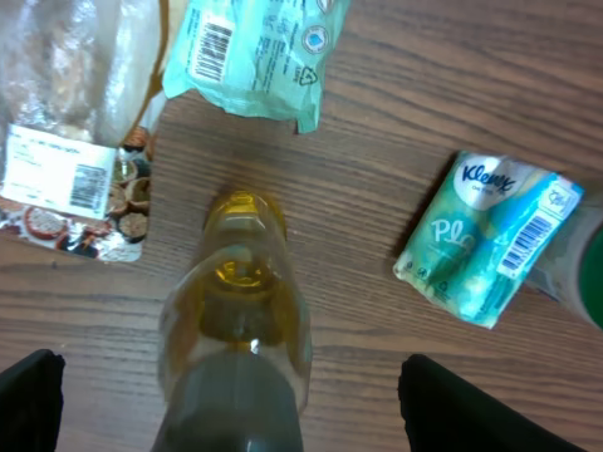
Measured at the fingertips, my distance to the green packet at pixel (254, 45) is 151 millimetres.
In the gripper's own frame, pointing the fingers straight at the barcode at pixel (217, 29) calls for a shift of 12 millimetres left and 75 millimetres up.
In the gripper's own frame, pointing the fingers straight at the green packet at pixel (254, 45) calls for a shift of 5 millimetres right and 68 millimetres up.
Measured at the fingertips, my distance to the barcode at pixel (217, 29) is 154 millimetres.
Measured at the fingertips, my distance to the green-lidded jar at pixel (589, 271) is 157 millimetres.
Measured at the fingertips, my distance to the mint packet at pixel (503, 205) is 151 millimetres.
